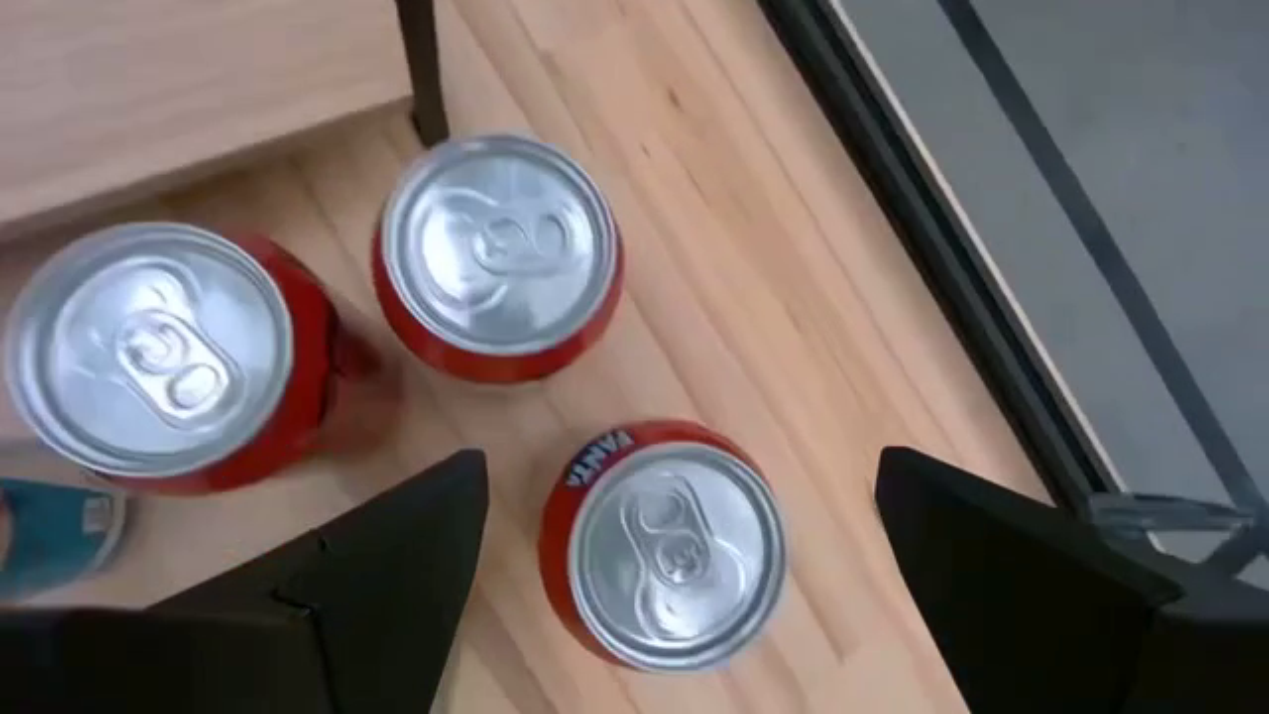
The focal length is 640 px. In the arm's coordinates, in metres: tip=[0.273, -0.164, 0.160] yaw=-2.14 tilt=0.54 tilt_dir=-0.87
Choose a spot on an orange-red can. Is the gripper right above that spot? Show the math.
Orange-red can: pixel (665, 556)
Where the gripper would land: (643, 468)
Offset right in the image ≈ 0.005 m
Offset up in the image ≈ -0.021 m
Image right, in the arm's axes = (cos(yaw), sin(yaw)) = (cos(-2.14), sin(-2.14)) = (-0.539, -0.842)
Image up, in the arm's axes = (-sin(yaw), cos(yaw)) = (0.842, -0.539)
Move = offset right × image right + offset up × image up = 0.005 × (-0.539, -0.842) + (-0.021) × (0.842, -0.539) = (-0.020, 0.007) m
New position = tip + move = (0.273, -0.164) + (-0.020, 0.007) = (0.253, -0.157) m
Length of the move = √((-0.020)² + 0.007²) = 0.021 m
Lined up (within 0.02 m)? 0.021 ≥ 0.02, so no
